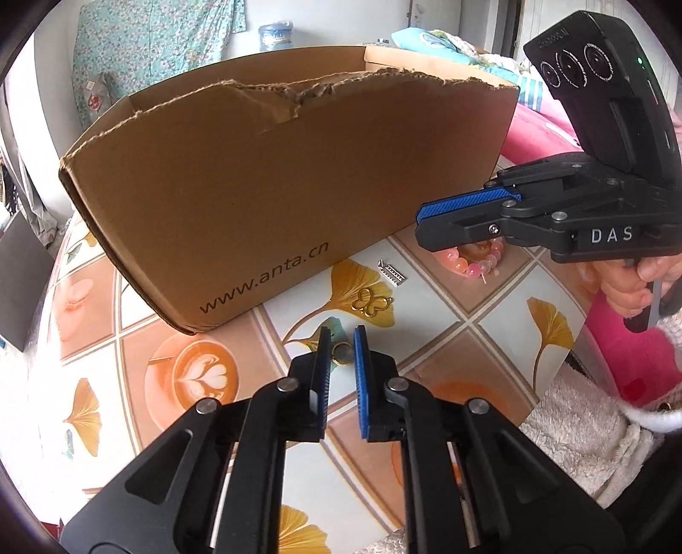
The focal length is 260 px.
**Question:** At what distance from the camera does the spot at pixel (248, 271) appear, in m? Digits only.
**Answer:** 0.12

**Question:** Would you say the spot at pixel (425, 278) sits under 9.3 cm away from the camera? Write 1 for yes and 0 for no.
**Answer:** 0

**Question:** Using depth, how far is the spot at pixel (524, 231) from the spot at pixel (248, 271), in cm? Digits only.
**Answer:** 13

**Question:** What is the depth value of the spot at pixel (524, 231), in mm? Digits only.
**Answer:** 100

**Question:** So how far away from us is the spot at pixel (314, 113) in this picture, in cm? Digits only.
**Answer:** 8

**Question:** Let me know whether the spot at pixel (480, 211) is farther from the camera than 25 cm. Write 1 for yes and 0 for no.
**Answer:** 0

